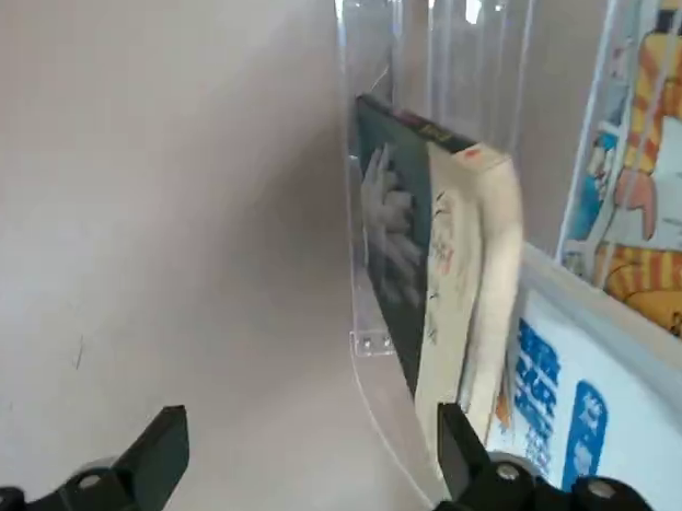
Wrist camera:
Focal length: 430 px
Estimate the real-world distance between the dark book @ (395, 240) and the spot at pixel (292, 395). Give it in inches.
about 11.0 inches
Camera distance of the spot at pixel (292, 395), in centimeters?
about 47.4 centimeters
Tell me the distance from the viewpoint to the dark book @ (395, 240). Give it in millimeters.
about 269 millimeters
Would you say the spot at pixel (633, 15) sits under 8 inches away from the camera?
yes
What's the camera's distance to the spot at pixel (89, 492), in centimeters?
about 9.3 centimeters
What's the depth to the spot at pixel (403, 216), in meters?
about 0.244 meters
